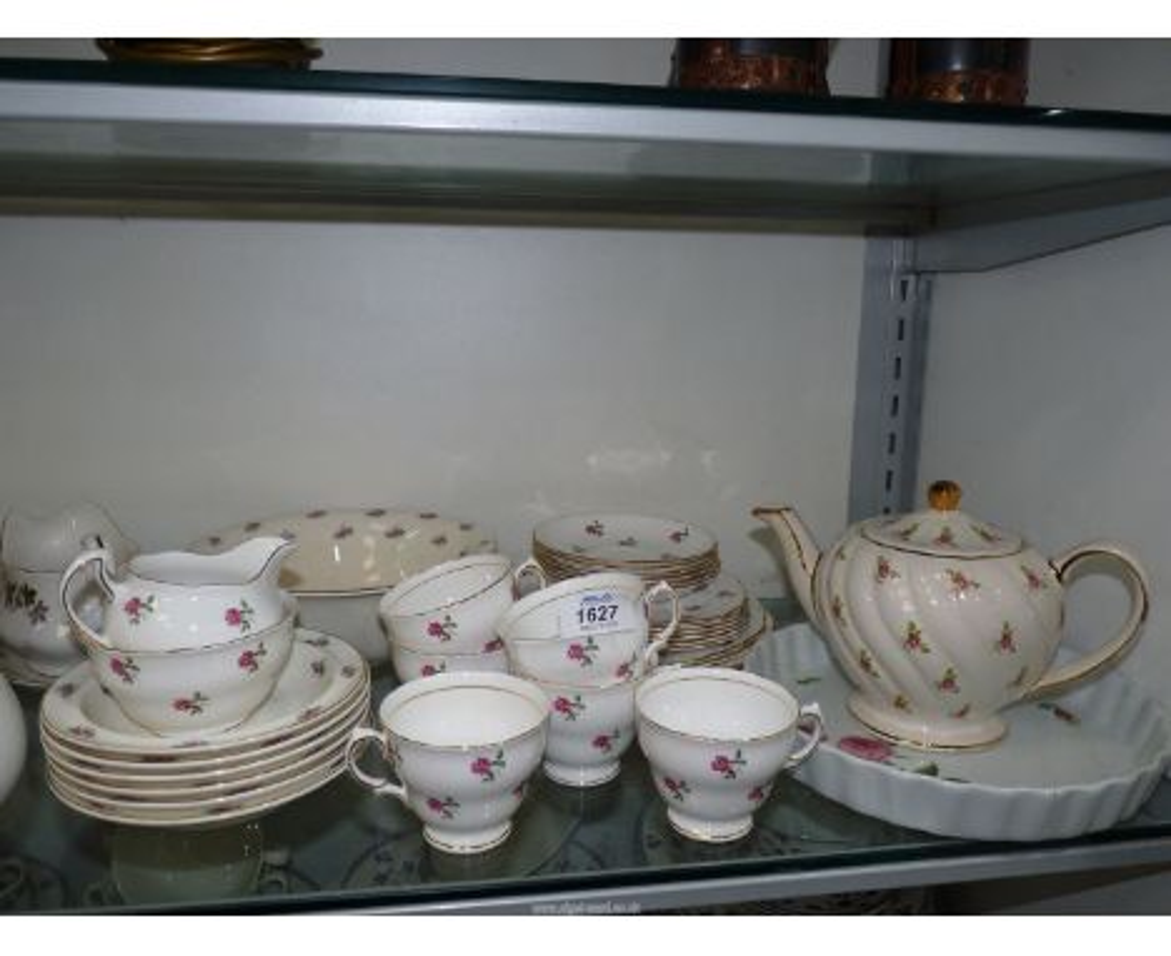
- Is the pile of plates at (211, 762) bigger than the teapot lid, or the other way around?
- The pile of plates.
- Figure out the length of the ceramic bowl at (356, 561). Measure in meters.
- 0.21m.
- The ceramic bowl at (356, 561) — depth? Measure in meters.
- 1.06m.
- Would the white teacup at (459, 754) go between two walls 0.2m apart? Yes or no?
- Yes.
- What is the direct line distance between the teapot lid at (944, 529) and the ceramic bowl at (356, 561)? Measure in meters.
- 0.40m.
